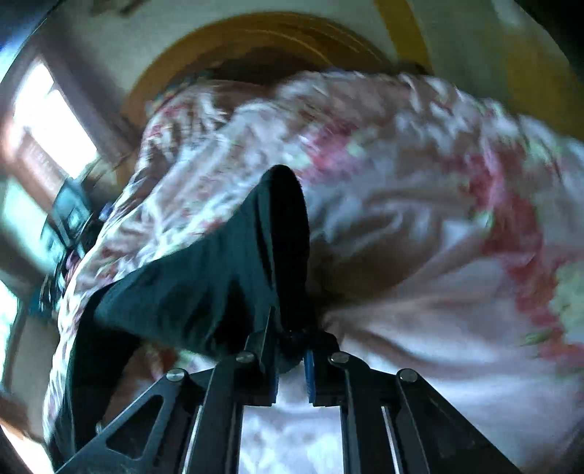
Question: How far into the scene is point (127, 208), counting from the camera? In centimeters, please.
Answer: 64.2 centimeters

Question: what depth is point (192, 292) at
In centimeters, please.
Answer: 18.4 centimeters

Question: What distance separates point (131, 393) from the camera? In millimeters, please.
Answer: 198 millimeters

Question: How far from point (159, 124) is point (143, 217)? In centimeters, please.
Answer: 83.4 centimeters

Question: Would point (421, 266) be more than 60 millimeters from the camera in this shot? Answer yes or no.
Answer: yes

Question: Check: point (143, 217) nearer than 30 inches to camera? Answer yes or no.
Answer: yes

